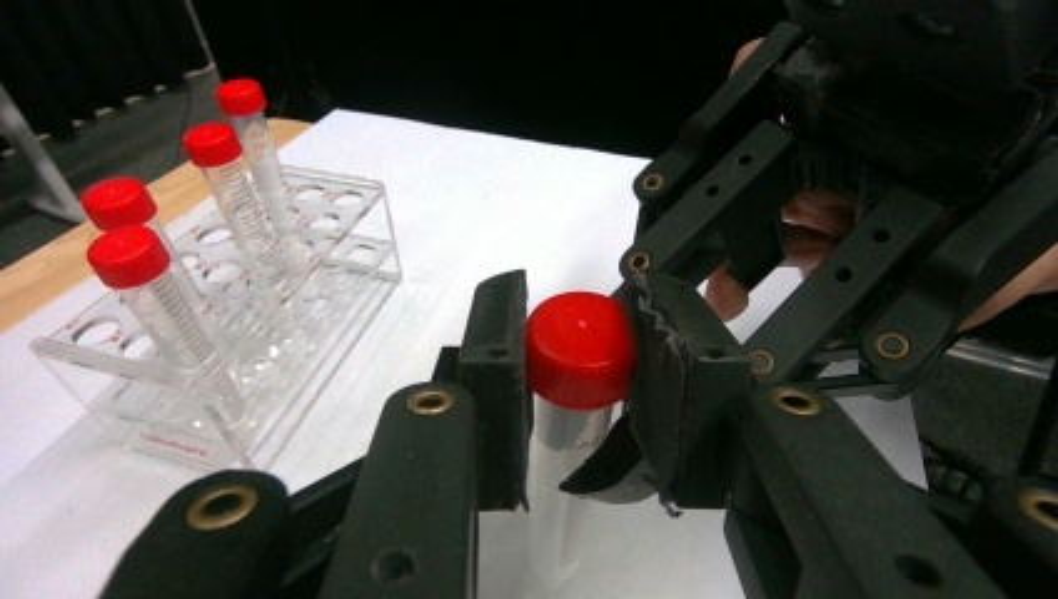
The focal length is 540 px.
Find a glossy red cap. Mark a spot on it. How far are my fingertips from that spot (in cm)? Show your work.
Where the fingertips would meet: pixel (575, 336), depth ≈ 11.4 cm
Glossy red cap: pixel (210, 143), depth ≈ 22.8 cm
Ahead = object depth - fingertip depth = 22.8 - 11.4 = 11.4 cm
Right of the fingertips ≈ -14.4 cm
Down from the fingertips ≈ -7.4 cm
Distance = sqrt(ahead^2 + right^2 + down^2) = sqrt(11.4^2 + (-14.4)^2 + (-7.4)^2) = 19.8 cm
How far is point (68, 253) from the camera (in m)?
0.409
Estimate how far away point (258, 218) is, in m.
0.261
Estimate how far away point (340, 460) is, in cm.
25.9
